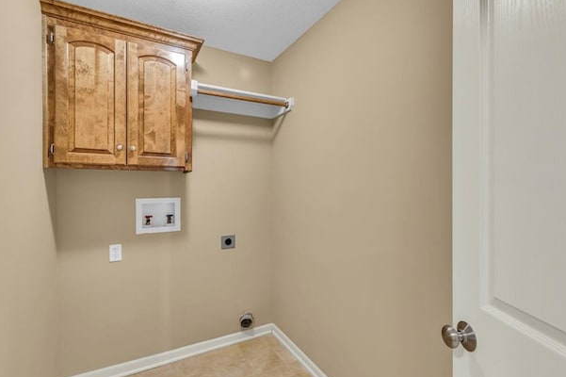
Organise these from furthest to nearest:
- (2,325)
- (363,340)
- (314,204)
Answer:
1. (314,204)
2. (363,340)
3. (2,325)

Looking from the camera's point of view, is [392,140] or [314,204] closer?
[392,140]

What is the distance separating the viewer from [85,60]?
1.66 m

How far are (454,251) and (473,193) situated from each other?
18 centimetres

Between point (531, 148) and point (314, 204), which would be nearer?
point (531, 148)

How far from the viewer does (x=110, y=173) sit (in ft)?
6.68

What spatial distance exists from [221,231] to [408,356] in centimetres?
165

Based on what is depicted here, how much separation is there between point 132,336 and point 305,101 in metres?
2.20

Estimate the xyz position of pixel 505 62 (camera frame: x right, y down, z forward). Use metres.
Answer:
(0.49, -0.28, 0.60)

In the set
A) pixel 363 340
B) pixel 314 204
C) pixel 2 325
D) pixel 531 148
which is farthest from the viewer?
pixel 314 204

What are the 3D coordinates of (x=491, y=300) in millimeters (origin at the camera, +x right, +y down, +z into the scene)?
(502, 269, 647)

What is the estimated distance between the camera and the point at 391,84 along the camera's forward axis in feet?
4.57

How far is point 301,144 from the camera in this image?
2.15m

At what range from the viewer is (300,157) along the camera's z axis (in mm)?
2164

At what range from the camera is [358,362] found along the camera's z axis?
1.59 meters

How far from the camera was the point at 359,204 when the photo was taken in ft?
5.23

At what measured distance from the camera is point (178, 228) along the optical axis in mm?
2247

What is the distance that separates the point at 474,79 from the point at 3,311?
5.84 ft

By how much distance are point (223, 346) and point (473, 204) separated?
2.34 meters

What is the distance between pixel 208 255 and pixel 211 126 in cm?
110

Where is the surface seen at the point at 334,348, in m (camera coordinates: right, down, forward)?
(0.34, 1.05, 1.79)

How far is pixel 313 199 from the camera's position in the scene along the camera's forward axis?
202 centimetres

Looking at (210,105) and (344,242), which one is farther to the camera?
(210,105)
